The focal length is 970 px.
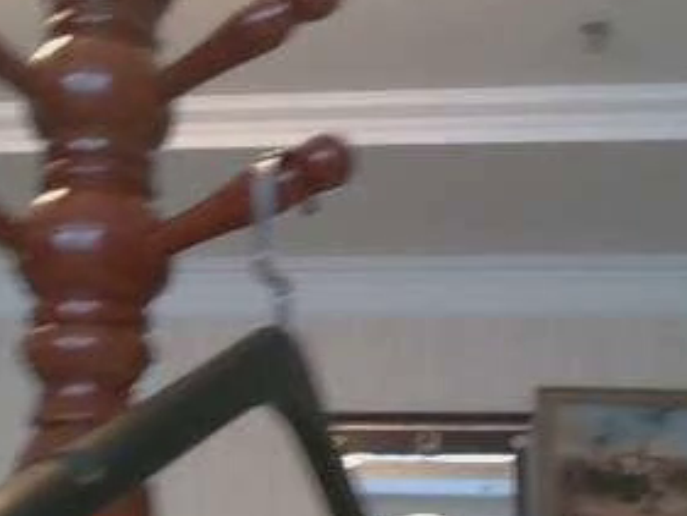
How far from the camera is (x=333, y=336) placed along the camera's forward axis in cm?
367.7

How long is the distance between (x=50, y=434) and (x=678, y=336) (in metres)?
3.386

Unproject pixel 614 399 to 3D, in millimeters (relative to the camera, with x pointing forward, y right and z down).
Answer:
(3502, 992, 522)

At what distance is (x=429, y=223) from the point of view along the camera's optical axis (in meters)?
3.379

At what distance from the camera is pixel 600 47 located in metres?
2.606

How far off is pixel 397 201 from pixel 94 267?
274.2cm

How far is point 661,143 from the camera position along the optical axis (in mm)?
2821

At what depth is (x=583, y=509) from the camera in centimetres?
336.9

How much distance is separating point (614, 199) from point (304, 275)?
1.201 m

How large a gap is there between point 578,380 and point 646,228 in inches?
23.78

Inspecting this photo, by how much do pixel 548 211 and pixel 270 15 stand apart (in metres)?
2.841

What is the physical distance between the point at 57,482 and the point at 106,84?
312mm

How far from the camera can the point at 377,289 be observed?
12.227 ft

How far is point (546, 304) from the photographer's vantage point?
365.3 centimetres

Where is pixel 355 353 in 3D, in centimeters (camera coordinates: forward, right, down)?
(364.7, 4.7, 36.7)

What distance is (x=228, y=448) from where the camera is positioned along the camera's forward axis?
3.533 m

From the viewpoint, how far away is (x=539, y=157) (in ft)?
9.557

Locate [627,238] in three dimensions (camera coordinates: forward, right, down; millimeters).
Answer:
(3468, 1013, -64)
